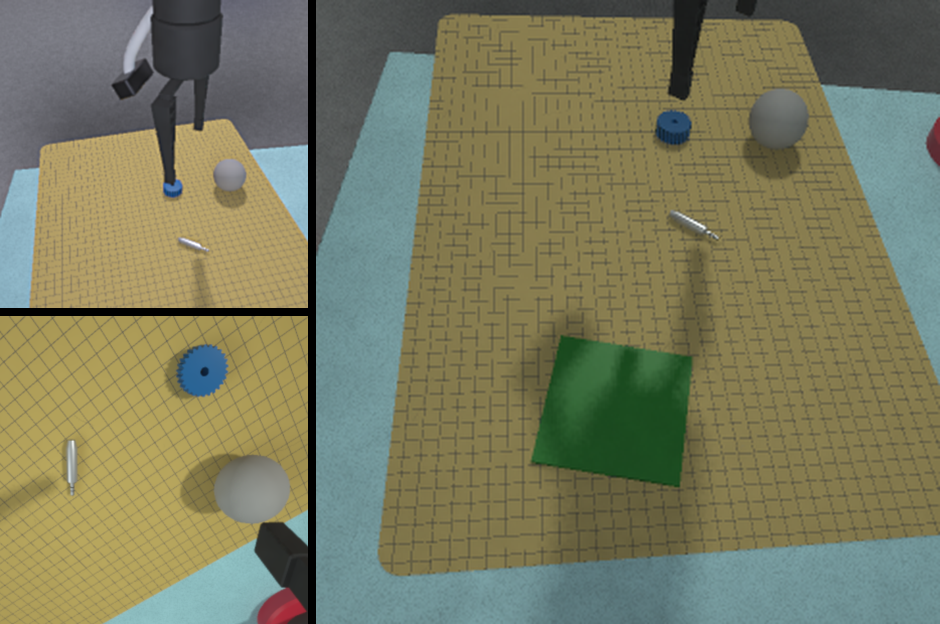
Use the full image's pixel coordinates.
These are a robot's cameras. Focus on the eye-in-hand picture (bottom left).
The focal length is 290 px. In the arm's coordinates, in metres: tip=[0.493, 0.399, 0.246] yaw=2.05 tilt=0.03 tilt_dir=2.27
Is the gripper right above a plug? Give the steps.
Plug: at (71, 464)
Spot straight below the gripper: (102, 437)
Offset right in the picture: about -0.026 m
Offset up in the picture: about -0.018 m
Picture right, in the arm's axes = (cos(yaw), sin(yaw)) = (cos(2.05), sin(2.05)) = (-0.461, 0.887)
Picture up, in the arm's axes = (-sin(yaw), cos(yaw)) = (-0.887, -0.461)
Move = offset right * picture right + offset up * picture up = -0.026 * (-0.461, 0.887) + (-0.018) * (-0.887, -0.461) = (0.028, -0.015) m
New position = tip + move = (0.493, 0.399) + (0.028, -0.015) = (0.521, 0.384) m
Distance to move = sqrt(0.028^2 + (-0.015)^2) = 0.032 m
Lined up (within 0.02 m)? 0.032 >= 0.02, so no
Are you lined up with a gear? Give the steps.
Gear: at (208, 372)
Spot straight below the gripper: (102, 437)
Offset right in the picture: about 0.079 m
Offset up in the picture: about 0.048 m
Picture right, in the arm's axes = (cos(yaw), sin(yaw)) = (cos(2.05), sin(2.05)) = (-0.461, 0.887)
Picture up, in the arm's axes = (-sin(yaw), cos(yaw)) = (-0.887, -0.461)
Move = offset right * picture right + offset up * picture up = 0.079 * (-0.461, 0.887) + 0.048 * (-0.887, -0.461) = (-0.079, 0.048) m
New position = tip + move = (0.493, 0.399) + (-0.079, 0.048) = (0.414, 0.447) m
Distance to move = sqrt((-0.079)^2 + 0.048^2) = 0.092 m
Lined up (within 0.02 m)? 0.092 >= 0.02, so no
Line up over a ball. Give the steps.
Ball: at (252, 489)
Spot straight below the gripper: (102, 437)
Offset right in the picture: about 0.108 m
Offset up in the picture: about -0.030 m
Picture right, in the arm's axes = (cos(yaw), sin(yaw)) = (cos(2.05), sin(2.05)) = (-0.461, 0.887)
Picture up, in the arm's axes = (-sin(yaw), cos(yaw)) = (-0.887, -0.461)
Move = offset right * picture right + offset up * picture up = 0.108 * (-0.461, 0.887) + (-0.030) * (-0.887, -0.461) = (-0.023, 0.110) m
New position = tip + move = (0.493, 0.399) + (-0.023, 0.110) = (0.470, 0.509) m
Distance to move = sqrt((-0.023)^2 + 0.110^2) = 0.112 m
Lined up before the move (within 0.02 m)? 0.112 >= 0.02, so no
